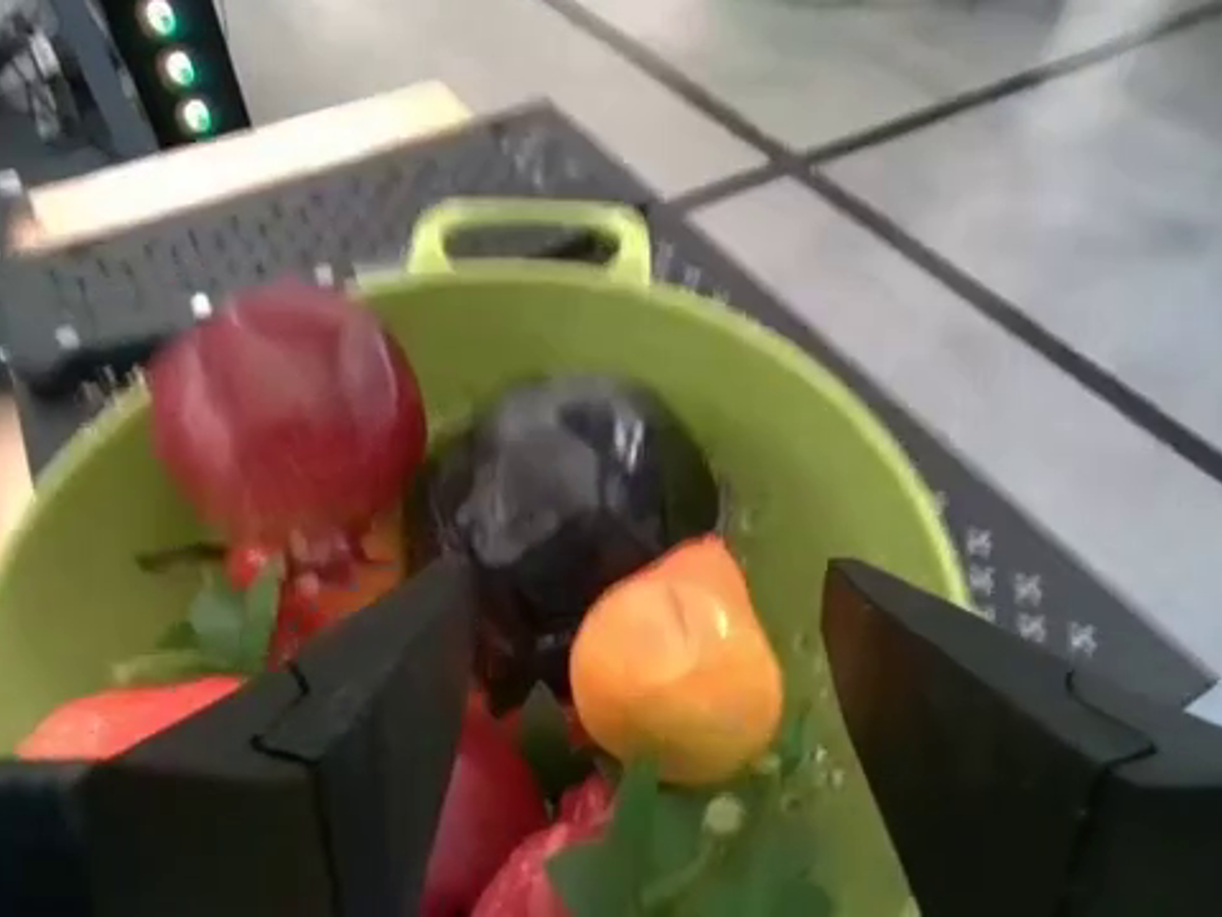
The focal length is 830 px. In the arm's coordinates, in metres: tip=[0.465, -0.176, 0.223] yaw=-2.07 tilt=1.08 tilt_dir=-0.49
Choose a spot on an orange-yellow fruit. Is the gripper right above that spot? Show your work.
Orange-yellow fruit: at (675, 671)
Where the gripper would land: (656, 633)
Gap right in the picture ≈ 0.002 m
Gap up in the picture ≈ -0.006 m
Picture right, in the arm's axes = (cos(yaw), sin(yaw)) = (cos(-2.07), sin(-2.07)) = (-0.479, -0.878)
Picture up, in the arm's axes = (-sin(yaw), cos(yaw)) = (0.878, -0.479)
Move = gap right × picture right + gap up × picture up = 0.002 × (-0.479, -0.878) + (-0.006) × (0.878, -0.479) = (-0.006, 0.001) m
New position = tip + move = (0.465, -0.176) + (-0.006, 0.001) = (0.459, -0.175) m
Distance to move = √((-0.006)² + 0.001²) = 0.006 m
Lined up (within 0.02 m)? 0.006 < 0.02, so yes
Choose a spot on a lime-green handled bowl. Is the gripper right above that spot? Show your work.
Lime-green handled bowl: at (500, 322)
Where the gripper would land: (656, 633)
Gap right in the picture ≈ -0.028 m
Gap up in the picture ≈ 0.081 m
Picture right, in the arm's axes = (cos(yaw), sin(yaw)) = (cos(-2.07), sin(-2.07)) = (-0.479, -0.878)
Picture up, in the arm's axes = (-sin(yaw), cos(yaw)) = (0.878, -0.479)
Move = gap right × picture right + gap up × picture up = -0.028 × (-0.479, -0.878) + 0.081 × (0.878, -0.479) = (0.085, -0.014) m
New position = tip + move = (0.465, -0.176) + (0.085, -0.014) = (0.550, -0.190) m
Distance to move = √(0.085² + (-0.014)²) = 0.086 m
Lined up (within 0.02 m)? 0.086 ≥ 0.02, so no
